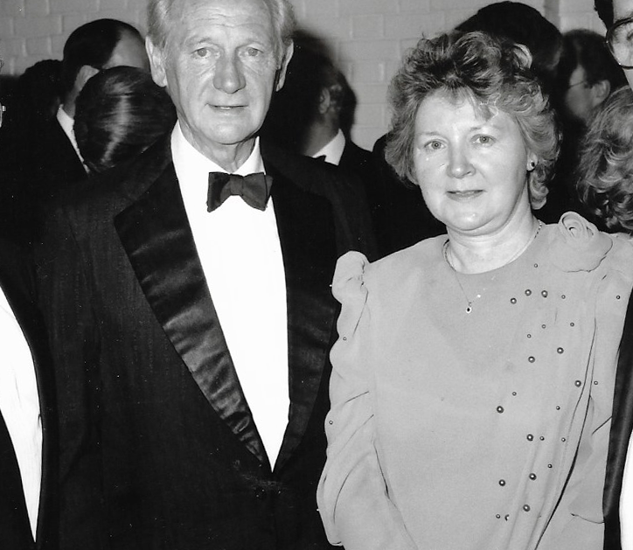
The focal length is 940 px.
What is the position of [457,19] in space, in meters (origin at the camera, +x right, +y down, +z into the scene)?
(0.75, -1.35, 4.99)

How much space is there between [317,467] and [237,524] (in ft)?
0.72

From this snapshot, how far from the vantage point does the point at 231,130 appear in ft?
7.03

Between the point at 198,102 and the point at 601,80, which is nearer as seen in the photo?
the point at 198,102

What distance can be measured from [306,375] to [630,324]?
715 millimetres

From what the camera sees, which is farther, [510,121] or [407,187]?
[407,187]

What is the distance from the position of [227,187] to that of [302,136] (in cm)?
225

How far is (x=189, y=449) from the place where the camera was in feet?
6.80

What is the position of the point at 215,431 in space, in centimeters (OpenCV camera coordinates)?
(-22, 35, 206)

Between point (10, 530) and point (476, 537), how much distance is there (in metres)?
0.92

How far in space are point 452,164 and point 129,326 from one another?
2.60ft

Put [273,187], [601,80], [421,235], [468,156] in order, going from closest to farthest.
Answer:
[468,156] → [273,187] → [421,235] → [601,80]

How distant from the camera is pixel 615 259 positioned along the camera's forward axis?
73.6 inches

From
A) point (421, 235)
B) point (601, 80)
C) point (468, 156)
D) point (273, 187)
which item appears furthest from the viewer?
point (601, 80)

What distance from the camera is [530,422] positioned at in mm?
1787

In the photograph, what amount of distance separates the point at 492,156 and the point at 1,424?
3.65ft

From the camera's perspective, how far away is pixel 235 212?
2.21m

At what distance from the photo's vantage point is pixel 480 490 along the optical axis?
1817 mm

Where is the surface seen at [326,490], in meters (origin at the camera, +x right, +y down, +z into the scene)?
(0.02, 0.44, 1.91)

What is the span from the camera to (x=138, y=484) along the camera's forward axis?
212 centimetres

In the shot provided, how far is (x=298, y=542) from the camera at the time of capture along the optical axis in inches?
82.4

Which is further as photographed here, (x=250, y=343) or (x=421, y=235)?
(x=421, y=235)

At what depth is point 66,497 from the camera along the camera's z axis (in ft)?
6.82
